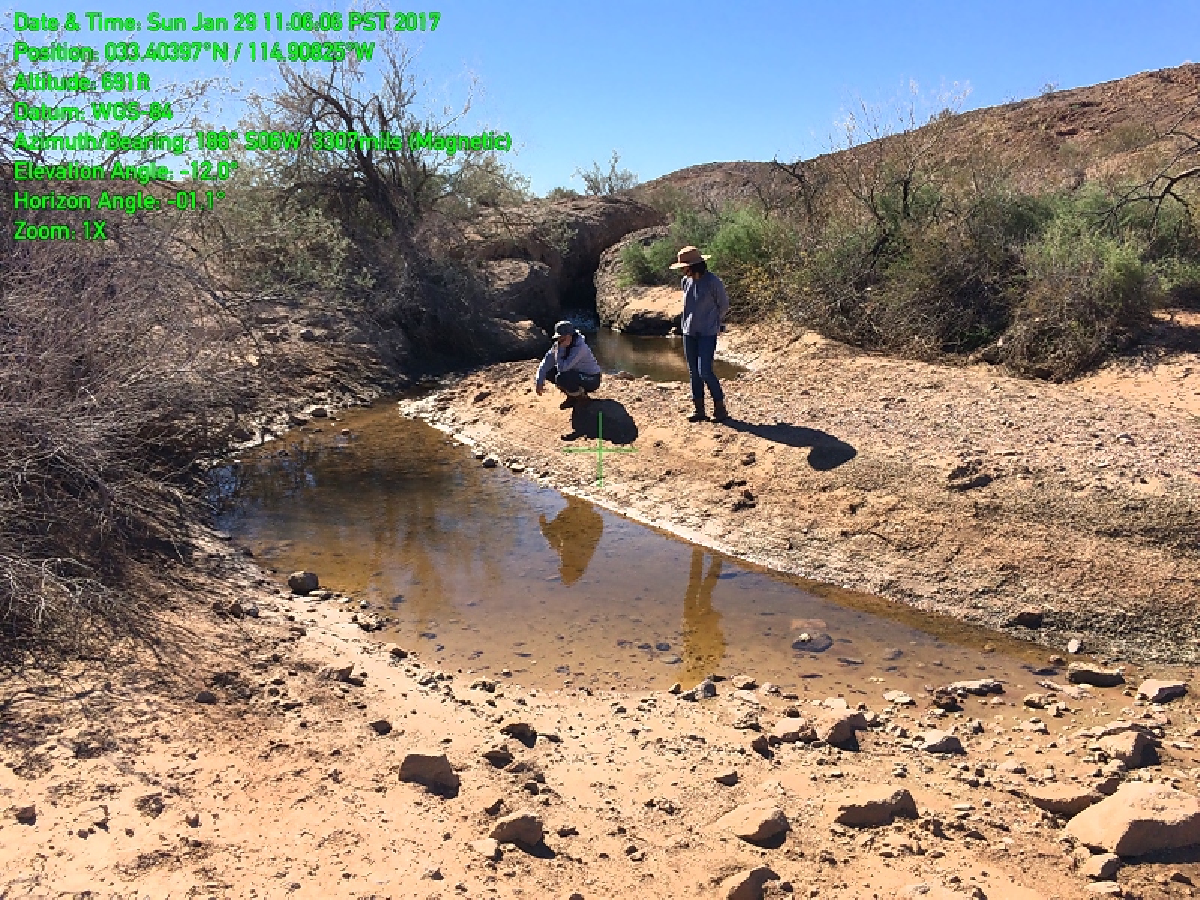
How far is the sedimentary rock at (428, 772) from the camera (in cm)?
425.5
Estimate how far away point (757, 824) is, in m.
3.74
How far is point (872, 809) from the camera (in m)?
3.85
